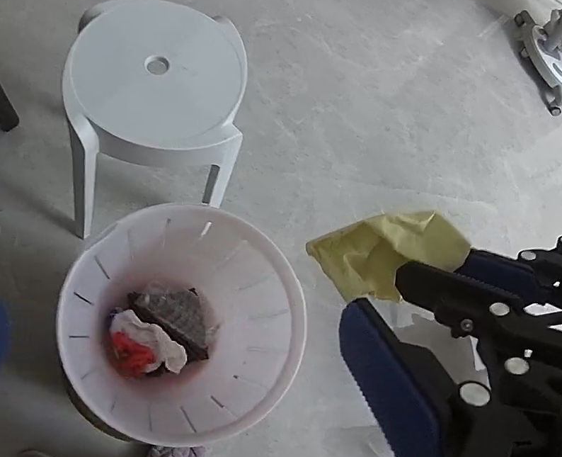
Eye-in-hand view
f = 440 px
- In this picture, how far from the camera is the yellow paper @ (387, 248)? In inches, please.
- About 6.7 in
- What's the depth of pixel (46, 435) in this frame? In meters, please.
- About 0.751 m
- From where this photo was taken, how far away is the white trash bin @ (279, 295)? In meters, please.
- About 0.488 m
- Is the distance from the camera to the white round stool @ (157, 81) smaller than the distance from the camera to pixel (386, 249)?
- No
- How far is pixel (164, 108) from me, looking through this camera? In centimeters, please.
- About 57.3 cm
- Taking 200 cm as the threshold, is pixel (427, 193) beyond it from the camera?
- No
